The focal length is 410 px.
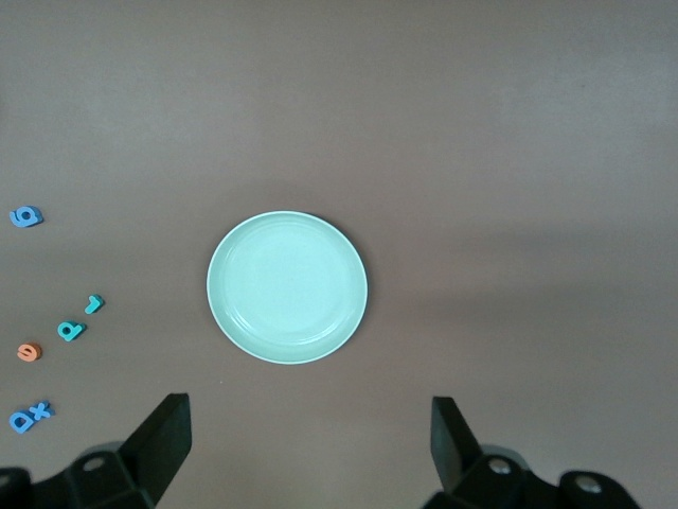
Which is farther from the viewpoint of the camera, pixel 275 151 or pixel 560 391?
pixel 560 391

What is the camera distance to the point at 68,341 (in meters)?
0.560

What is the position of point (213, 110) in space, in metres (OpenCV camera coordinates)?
(-0.152, -0.172, 0.484)

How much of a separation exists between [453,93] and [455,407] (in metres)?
0.425

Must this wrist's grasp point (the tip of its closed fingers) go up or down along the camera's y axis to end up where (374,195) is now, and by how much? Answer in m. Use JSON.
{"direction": "up", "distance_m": 0.134}

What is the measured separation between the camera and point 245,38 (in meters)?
0.466

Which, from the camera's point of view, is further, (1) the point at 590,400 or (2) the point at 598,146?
(1) the point at 590,400

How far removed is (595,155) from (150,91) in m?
0.534

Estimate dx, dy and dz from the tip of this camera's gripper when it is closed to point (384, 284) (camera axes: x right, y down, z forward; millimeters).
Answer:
(65, -23, 364)

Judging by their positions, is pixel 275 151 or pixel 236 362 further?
pixel 236 362

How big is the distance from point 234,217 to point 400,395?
0.326 m

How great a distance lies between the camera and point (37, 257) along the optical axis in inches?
20.95

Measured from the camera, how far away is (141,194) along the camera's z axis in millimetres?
510

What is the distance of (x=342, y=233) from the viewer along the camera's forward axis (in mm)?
514

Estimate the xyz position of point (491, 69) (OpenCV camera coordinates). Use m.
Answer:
(0.171, -0.214, 0.467)

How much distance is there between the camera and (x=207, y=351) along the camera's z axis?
557 mm

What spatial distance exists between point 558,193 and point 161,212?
1.615 ft

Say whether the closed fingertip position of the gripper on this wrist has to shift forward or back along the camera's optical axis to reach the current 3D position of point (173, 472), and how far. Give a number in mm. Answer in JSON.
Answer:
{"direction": "back", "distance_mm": 32}

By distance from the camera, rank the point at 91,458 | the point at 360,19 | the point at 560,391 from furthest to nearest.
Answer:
the point at 560,391 > the point at 360,19 > the point at 91,458

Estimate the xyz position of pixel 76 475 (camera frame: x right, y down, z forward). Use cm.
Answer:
(-6.6, 5.4, 10.1)

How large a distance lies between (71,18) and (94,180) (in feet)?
0.601

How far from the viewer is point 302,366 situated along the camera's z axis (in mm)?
558

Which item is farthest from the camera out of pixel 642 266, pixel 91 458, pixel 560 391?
pixel 560 391

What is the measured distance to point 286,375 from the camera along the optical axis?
1.843 ft

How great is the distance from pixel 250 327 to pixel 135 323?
6.29 inches

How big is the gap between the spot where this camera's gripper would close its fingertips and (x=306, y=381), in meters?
0.416

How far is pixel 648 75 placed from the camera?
1.522ft
